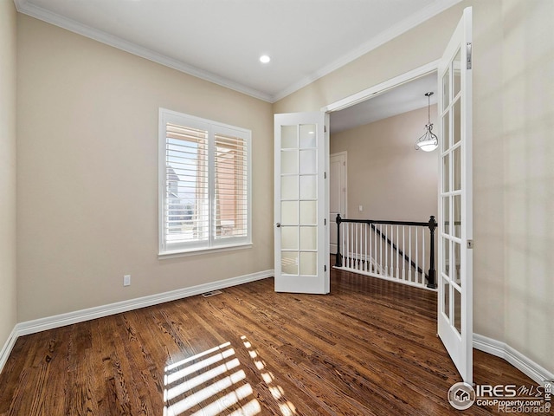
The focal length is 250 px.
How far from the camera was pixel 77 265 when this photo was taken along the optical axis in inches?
100

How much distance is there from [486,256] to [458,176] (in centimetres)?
77

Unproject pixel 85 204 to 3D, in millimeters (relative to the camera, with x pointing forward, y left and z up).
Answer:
(2582, 1943, 31)

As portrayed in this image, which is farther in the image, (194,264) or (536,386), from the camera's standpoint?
(194,264)

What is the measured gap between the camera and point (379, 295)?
10.9ft

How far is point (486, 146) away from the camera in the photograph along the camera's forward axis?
2021mm

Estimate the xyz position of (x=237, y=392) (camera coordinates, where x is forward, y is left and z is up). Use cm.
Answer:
(158, 24, -114)

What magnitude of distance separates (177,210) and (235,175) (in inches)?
39.4

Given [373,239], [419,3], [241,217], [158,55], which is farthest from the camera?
[373,239]

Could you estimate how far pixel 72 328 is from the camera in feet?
7.96

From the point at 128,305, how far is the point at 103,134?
6.15ft

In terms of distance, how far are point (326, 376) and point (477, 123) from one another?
2253 millimetres

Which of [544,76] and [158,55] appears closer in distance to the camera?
[544,76]

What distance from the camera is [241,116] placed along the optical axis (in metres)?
3.90

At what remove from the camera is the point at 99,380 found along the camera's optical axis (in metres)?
1.69

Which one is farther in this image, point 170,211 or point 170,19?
point 170,211

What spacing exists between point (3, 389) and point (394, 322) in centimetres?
302

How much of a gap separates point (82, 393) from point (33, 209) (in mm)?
1701

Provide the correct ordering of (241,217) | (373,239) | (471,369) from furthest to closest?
(373,239) → (241,217) → (471,369)

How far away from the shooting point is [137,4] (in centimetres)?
231

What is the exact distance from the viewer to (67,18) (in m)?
2.47

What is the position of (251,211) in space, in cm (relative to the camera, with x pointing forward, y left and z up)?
(399, 40, -5)

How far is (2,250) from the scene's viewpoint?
1871 mm
